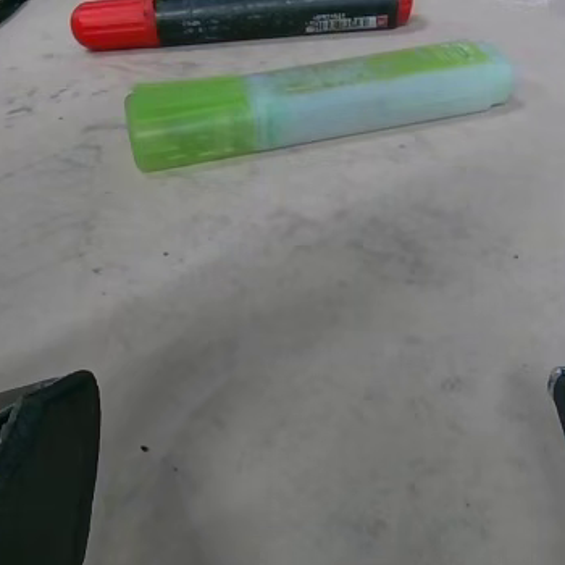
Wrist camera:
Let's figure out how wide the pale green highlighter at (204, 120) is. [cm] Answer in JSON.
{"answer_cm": 2.1}
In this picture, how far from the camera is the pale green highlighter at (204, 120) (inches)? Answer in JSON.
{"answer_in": 6.6}
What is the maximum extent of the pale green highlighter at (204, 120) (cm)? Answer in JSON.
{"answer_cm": 10.9}
